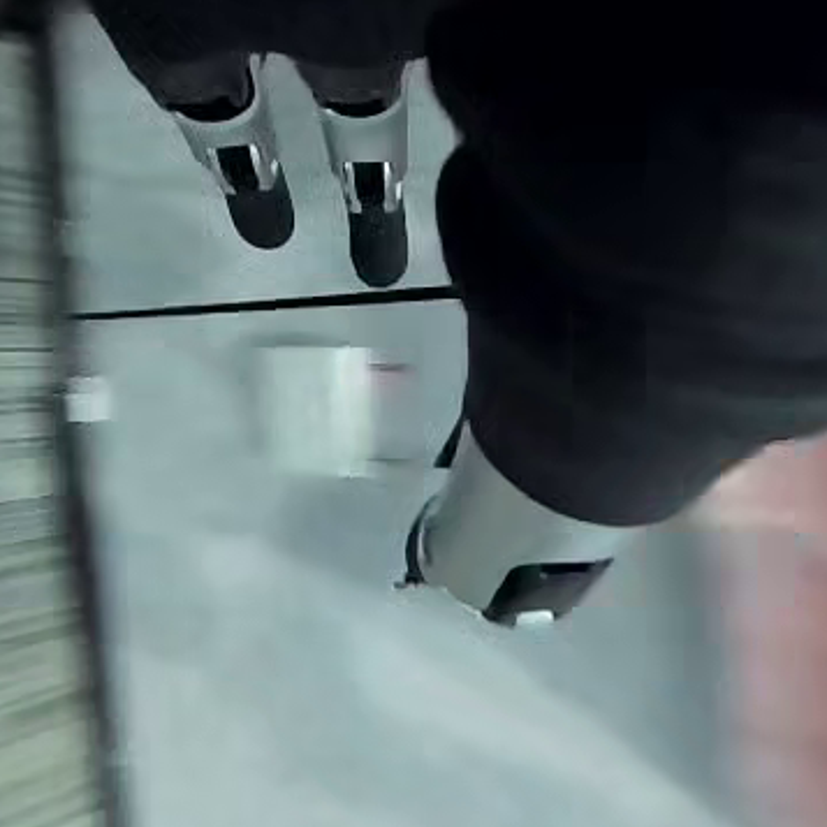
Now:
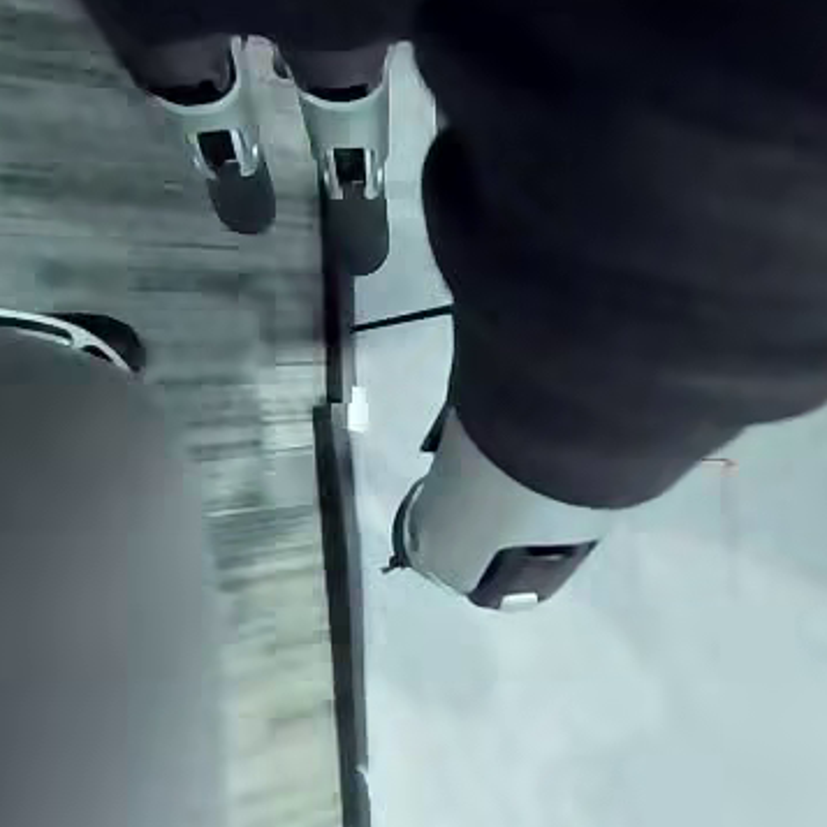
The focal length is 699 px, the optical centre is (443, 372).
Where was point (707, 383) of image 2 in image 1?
on the gripper
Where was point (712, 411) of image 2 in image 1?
on the gripper
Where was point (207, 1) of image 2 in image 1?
on the gripper
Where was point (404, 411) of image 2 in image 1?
[142, 399]
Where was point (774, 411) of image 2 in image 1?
on the gripper
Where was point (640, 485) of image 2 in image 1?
on the gripper
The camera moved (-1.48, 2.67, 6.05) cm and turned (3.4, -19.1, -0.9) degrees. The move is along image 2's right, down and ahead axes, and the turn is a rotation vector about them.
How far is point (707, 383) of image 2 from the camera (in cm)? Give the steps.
Match in image 1: it moves with the camera, so can't triangulate
Estimated depth ≈ 8.0 cm
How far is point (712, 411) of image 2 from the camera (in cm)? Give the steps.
Match in image 1: it moves with the camera, so can't triangulate
Estimated depth ≈ 8.6 cm
